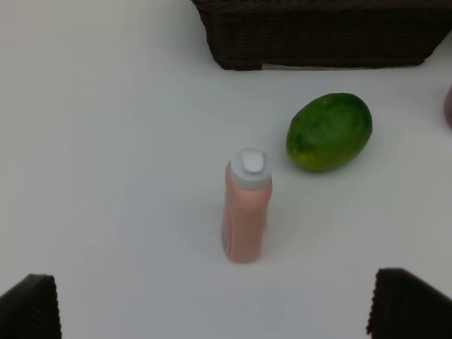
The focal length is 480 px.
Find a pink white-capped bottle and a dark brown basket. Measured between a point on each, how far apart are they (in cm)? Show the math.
Pink white-capped bottle: at (247, 206), depth ≈ 33.0 cm
Dark brown basket: at (317, 31), depth ≈ 48.9 cm
Offset in the image plane ≈ 18.3 cm
Depth offset = 48.9 − 33.0 = 15.9 cm
Straight-line distance = √(offset in the image plane² + depth offset²) = √(18.3² + 15.9²) = 24.2 cm
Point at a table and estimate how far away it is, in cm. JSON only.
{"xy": [87, 134], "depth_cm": 48.5}
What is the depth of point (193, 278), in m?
0.39
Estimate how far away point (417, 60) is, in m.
0.53
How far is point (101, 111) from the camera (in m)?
0.51
